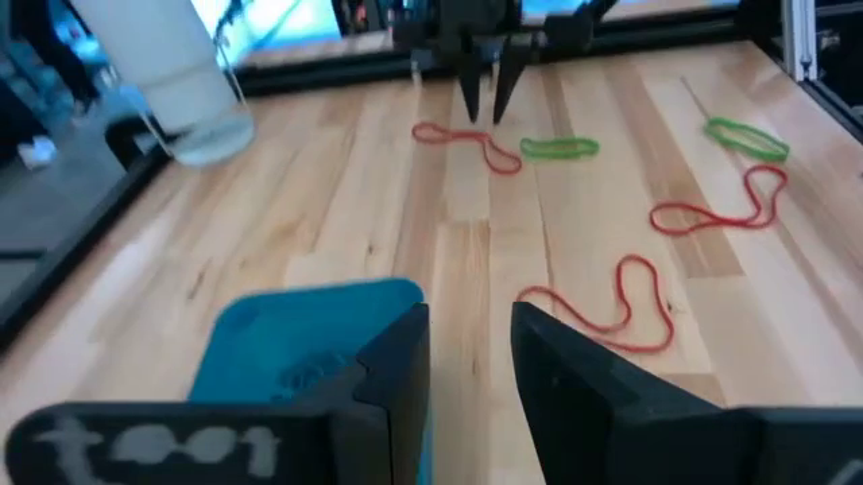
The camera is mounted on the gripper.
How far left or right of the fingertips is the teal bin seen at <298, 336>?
Measured left/right from the fingertips, the teal bin seen at <298, 336> sits 10.2 centimeters left.
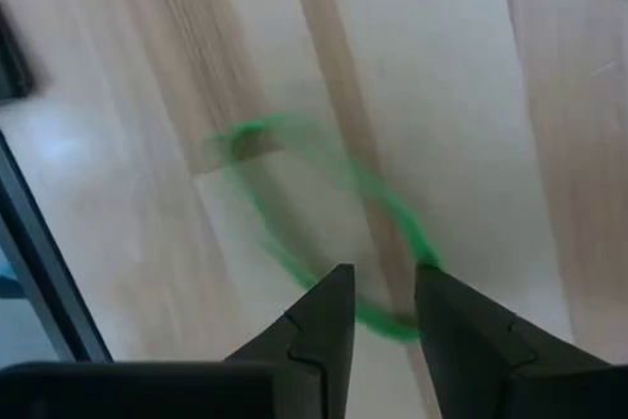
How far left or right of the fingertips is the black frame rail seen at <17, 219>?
Measured left/right from the fingertips, the black frame rail seen at <17, 219> sits 11.7 centimeters left.
